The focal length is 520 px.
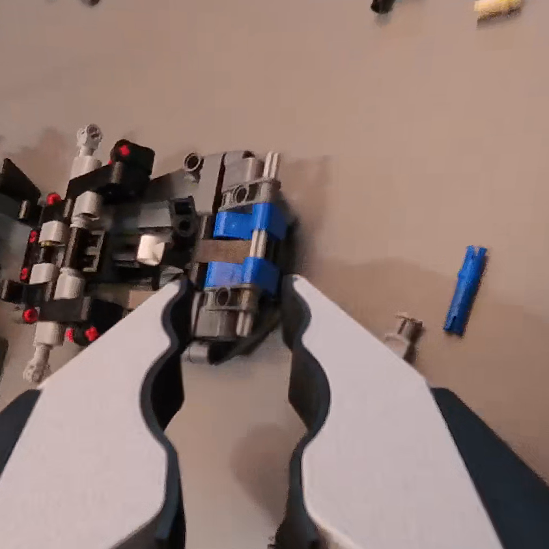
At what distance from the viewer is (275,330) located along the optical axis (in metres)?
0.171

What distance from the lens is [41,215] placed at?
0.705 ft

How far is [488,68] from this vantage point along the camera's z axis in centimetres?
16.9

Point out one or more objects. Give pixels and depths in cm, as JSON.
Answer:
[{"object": "small grey-and-blue lego sub-assembly", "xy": [245, 249], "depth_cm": 16.4}, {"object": "tan pin", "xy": [497, 5], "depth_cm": 16.9}, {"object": "blue pin", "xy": [465, 289], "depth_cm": 14.6}, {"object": "small grey pin", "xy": [404, 330], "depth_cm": 15.0}]

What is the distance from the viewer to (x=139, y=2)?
0.250m

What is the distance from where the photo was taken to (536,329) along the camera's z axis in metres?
0.140

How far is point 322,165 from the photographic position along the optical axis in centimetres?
18.3
